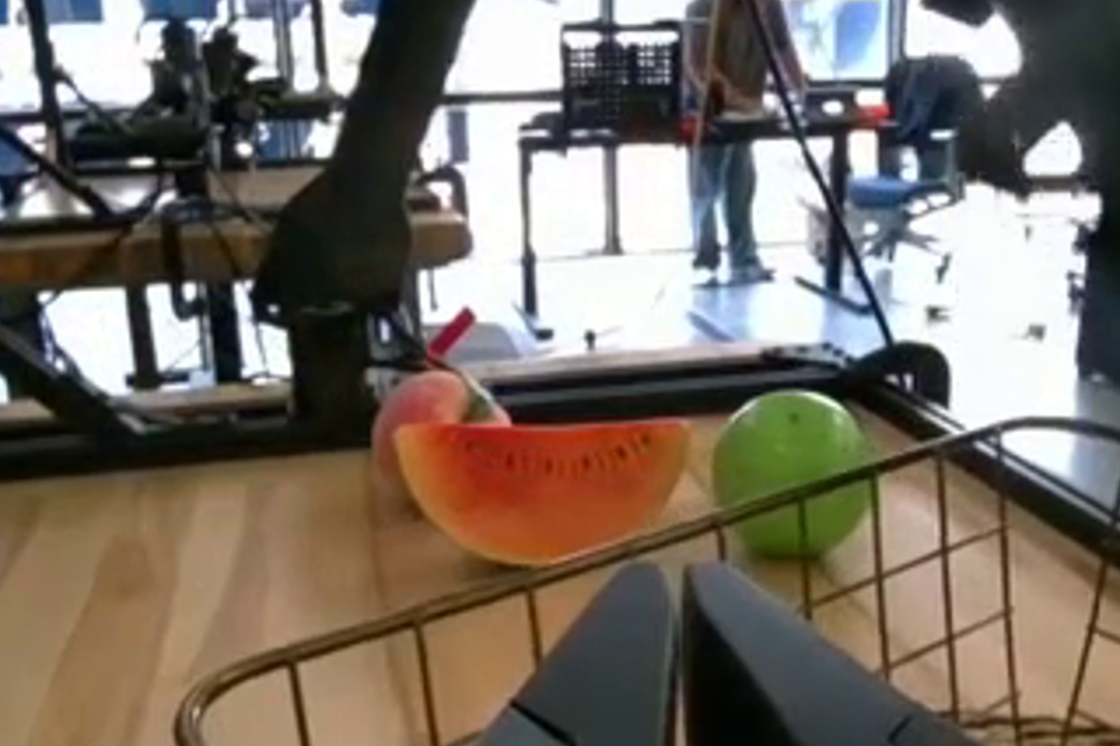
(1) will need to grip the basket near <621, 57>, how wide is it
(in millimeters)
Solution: roughly 441 millimeters
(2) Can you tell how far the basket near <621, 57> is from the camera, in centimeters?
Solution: Looks like 431.3 centimeters.
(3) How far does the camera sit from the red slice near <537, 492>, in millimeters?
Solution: Roughly 554 millimeters.
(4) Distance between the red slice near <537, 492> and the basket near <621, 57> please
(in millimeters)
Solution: Somewhere around 4038 millimeters.
